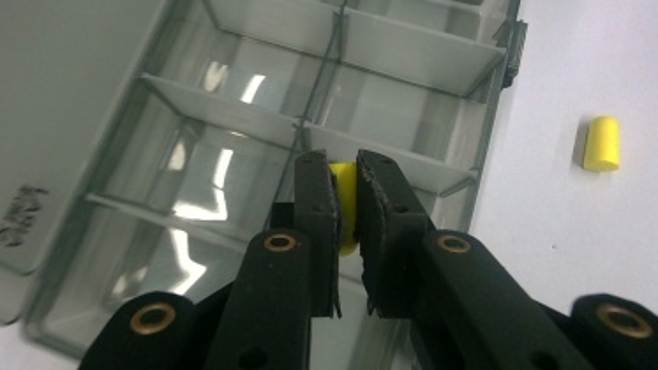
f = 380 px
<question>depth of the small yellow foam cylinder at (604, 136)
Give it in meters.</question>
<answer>0.163</answer>
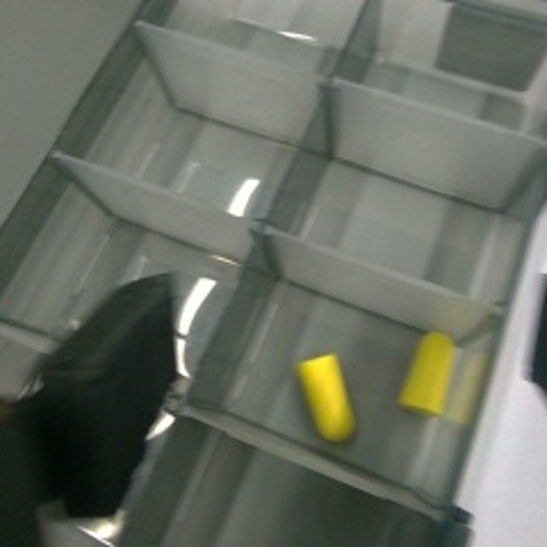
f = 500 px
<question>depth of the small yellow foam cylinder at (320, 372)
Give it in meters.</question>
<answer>0.144</answer>
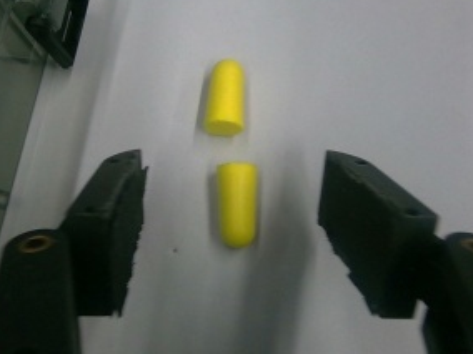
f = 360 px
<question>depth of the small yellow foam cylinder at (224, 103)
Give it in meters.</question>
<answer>0.110</answer>
